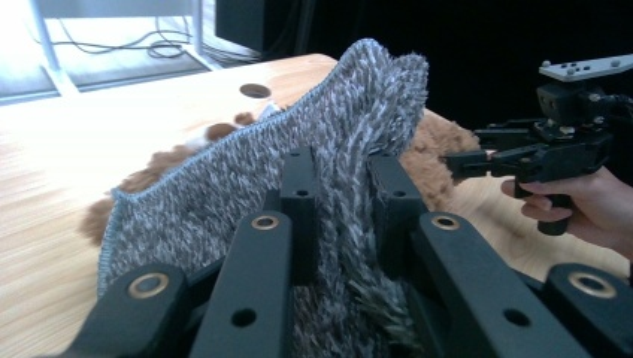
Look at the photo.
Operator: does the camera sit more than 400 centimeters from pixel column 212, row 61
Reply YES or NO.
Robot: NO
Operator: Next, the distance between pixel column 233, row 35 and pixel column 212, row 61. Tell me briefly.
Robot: About 20.2 centimeters apart.
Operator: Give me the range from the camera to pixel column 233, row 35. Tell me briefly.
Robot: About 191.5 centimeters.
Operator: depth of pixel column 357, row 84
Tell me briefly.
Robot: 13.1 centimeters.
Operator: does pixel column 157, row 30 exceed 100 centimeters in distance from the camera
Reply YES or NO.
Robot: YES
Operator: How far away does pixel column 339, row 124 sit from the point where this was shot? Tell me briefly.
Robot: 12.2 centimeters, roughly.
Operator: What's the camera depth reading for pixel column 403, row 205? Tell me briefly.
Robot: It's about 8.2 centimeters away.
